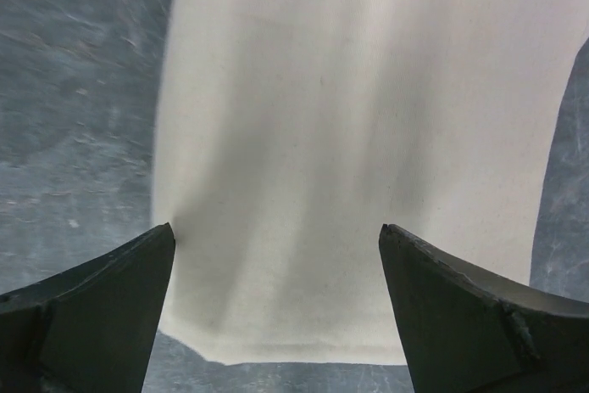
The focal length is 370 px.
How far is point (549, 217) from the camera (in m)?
0.21
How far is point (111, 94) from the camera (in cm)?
19.5
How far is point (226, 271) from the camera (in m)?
0.21
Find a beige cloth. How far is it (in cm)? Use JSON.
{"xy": [359, 99], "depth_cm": 19.0}
